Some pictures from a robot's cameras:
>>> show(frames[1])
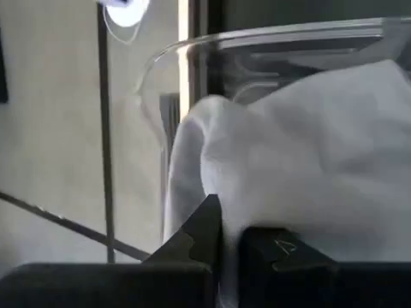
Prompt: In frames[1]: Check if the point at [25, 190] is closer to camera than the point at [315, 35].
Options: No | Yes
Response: No

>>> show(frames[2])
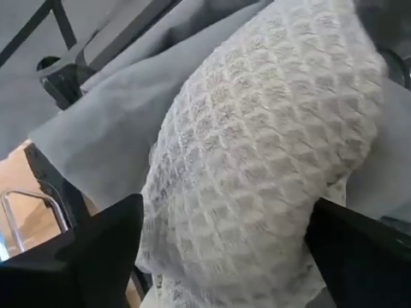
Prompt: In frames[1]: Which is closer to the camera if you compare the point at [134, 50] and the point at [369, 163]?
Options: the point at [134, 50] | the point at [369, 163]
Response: the point at [369, 163]

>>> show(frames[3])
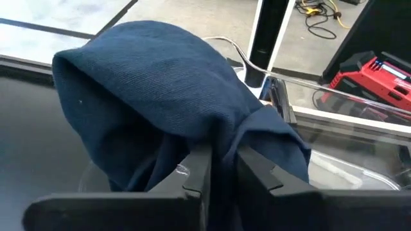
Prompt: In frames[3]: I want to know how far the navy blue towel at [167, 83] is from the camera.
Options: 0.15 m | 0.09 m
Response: 0.09 m

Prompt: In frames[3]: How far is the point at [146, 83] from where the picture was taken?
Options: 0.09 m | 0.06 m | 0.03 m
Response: 0.09 m

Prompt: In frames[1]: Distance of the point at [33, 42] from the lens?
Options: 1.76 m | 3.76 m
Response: 1.76 m

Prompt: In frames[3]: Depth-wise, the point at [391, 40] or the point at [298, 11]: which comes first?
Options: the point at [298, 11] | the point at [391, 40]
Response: the point at [391, 40]

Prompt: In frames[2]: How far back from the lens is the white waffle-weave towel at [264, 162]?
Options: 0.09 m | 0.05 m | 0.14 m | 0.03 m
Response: 0.09 m

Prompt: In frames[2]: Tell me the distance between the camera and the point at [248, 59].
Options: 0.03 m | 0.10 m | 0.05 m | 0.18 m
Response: 0.10 m

